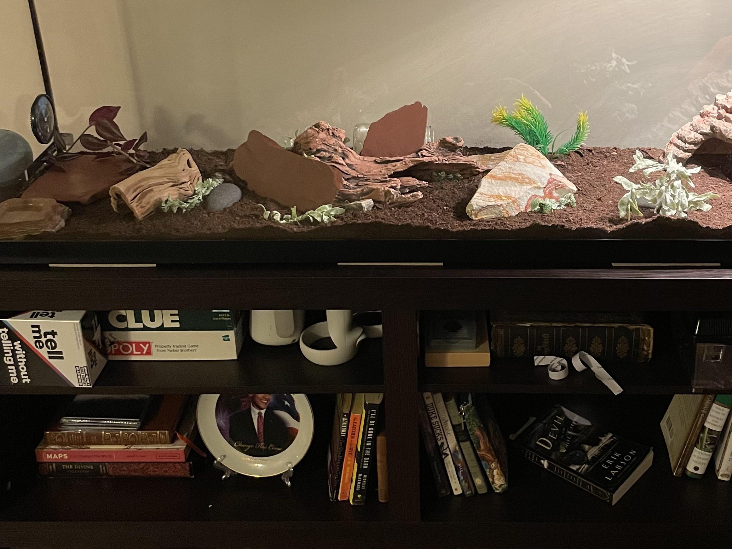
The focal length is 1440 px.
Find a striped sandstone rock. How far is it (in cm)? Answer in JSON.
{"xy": [518, 185], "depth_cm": 219.3}
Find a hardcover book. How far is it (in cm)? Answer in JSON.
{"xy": [571, 337], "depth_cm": 230.3}
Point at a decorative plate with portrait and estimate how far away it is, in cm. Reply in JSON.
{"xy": [256, 430], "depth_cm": 244.9}
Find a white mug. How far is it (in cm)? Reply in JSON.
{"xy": [338, 337], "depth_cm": 230.8}
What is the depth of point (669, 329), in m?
2.376
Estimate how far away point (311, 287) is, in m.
2.184
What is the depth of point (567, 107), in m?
2.127
